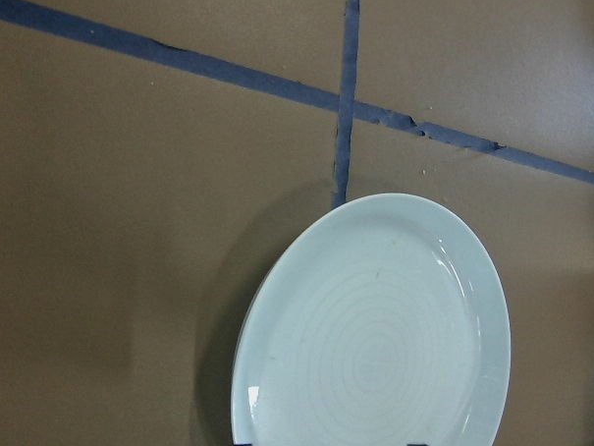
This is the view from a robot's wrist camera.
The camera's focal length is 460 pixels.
[request] Depth estimate for the surface at 259,119, please.
[reply] 221 mm.
[request] Out of the surface at 136,40 and the surface at 404,150, which one is the farther away?
[reply] The surface at 404,150.
[request] Compute the depth of the surface at 345,435 in camera coordinates.
[reply] 242 mm.
[request] Estimate the camera's range to the surface at 559,357.
[reply] 350 mm.
[request] How far away from the viewer does the surface at 259,7 sit?
[reply] 222 mm.
[request] Say the depth of the surface at 86,268.
[reply] 182 mm.
[request] How distant is the surface at 559,357 from the surface at 259,119?
[reply] 298 mm.
